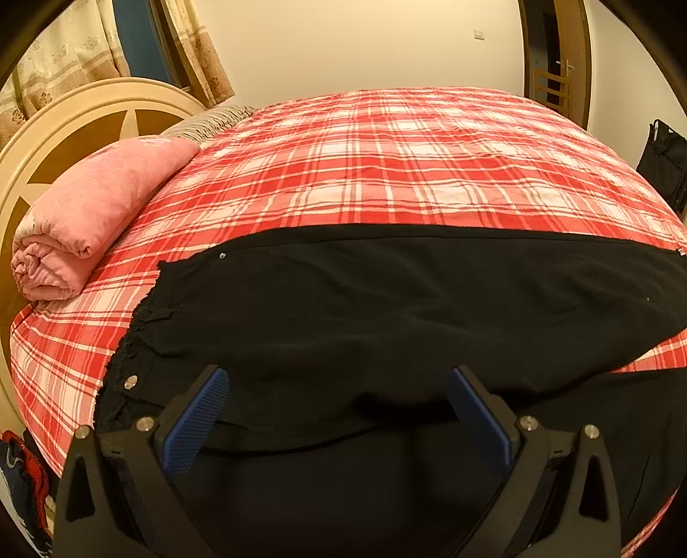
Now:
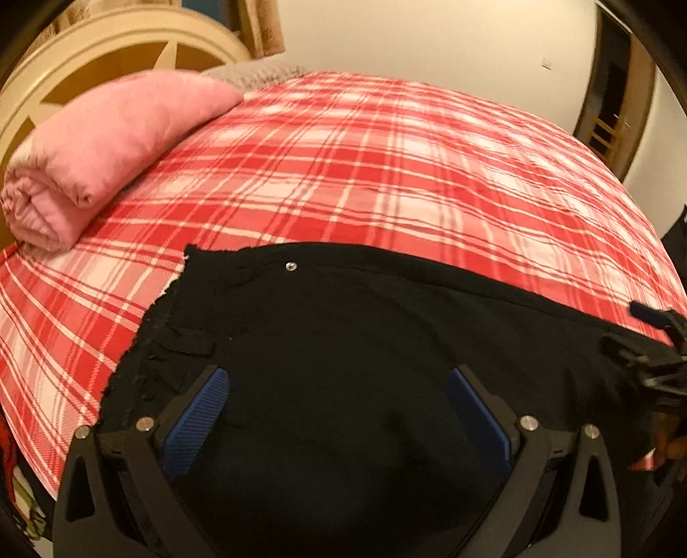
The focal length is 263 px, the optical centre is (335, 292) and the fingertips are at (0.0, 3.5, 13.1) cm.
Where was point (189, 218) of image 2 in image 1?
[163, 248]
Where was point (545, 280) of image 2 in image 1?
[451, 214]
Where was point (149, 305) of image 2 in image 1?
[138, 306]
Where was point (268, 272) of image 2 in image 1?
[209, 263]
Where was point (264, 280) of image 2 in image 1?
[207, 270]
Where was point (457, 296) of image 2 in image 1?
[348, 243]
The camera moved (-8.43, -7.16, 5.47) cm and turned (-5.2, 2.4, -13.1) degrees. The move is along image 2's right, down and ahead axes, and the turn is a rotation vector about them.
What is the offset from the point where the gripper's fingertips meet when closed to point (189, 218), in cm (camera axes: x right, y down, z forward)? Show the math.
Match in image 1: (163, 248)
Lens distortion: too large to triangulate
Estimated depth ≈ 26.3 cm
Right of the camera ≈ -16.9 cm
Down from the camera ≈ -8.6 cm
Offset = (right, down, depth) - fingertips = (-16.9, -8.6, 26.3) - (0.0, 3.5, 13.1) = (-16.9, -12.1, 13.2) cm
Would the fingertips close on that exact spot? no
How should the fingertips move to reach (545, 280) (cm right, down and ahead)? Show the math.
Match in image 1: (451, 214)
Lens distortion: too large to triangulate
Estimated depth ≈ 21.8 cm
Right of the camera ≈ 22.7 cm
Down from the camera ≈ -1.2 cm
Offset = (right, down, depth) - fingertips = (22.7, -1.2, 21.8) - (0.0, 3.5, 13.1) = (22.7, -4.7, 8.7) cm
Would the fingertips close on that exact spot? no
